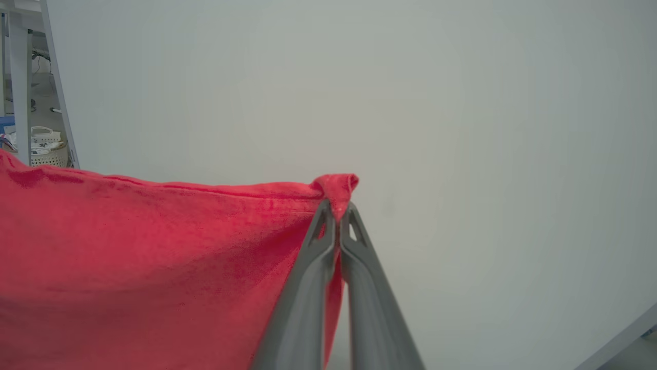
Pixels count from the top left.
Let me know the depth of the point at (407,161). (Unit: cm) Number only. 38.1
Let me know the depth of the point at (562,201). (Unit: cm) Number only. 33.8
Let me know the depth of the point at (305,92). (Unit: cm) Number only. 39.1
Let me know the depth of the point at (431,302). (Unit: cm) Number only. 46.2
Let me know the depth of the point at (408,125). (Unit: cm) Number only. 36.3
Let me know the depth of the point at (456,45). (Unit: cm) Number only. 31.1
